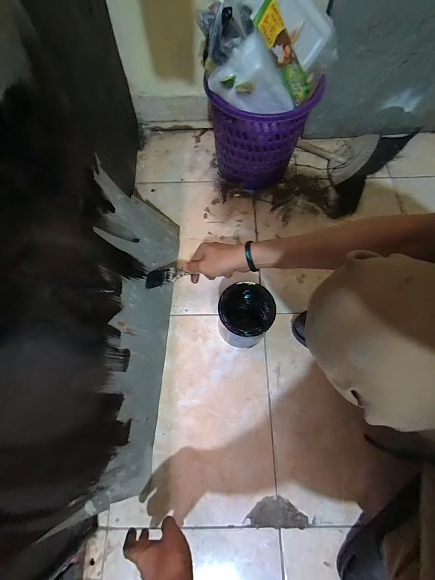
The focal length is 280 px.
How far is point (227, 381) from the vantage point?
60.8cm

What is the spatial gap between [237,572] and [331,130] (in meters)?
1.046

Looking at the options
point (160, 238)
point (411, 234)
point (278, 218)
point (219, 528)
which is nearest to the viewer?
point (411, 234)

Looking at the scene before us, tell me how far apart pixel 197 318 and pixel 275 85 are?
0.508 m

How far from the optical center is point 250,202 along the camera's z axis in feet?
2.533

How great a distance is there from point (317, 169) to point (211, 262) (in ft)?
1.712

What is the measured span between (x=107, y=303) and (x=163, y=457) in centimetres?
32.0

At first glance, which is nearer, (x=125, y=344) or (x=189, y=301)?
(x=125, y=344)

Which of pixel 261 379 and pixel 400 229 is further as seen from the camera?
pixel 261 379

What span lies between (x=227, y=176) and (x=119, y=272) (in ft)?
1.352

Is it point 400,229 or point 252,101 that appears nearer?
point 400,229

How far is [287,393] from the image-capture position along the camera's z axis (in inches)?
23.44

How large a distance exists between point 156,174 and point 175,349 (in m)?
0.502

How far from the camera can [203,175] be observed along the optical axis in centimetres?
80.5

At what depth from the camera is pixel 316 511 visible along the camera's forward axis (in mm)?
527

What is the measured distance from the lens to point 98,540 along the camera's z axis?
1.704 ft

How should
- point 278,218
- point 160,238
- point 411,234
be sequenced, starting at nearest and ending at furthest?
point 411,234 < point 160,238 < point 278,218

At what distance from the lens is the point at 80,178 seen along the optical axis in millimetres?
475

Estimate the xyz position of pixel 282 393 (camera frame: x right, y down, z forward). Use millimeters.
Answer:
(135, 215, 596)

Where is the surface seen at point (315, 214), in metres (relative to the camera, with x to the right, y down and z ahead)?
(0.266, -0.207, 0.758)

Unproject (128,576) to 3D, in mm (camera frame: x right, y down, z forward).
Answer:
(-153, 487, 496)

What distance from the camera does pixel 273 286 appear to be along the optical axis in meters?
0.682

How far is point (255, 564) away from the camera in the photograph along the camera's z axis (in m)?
0.502
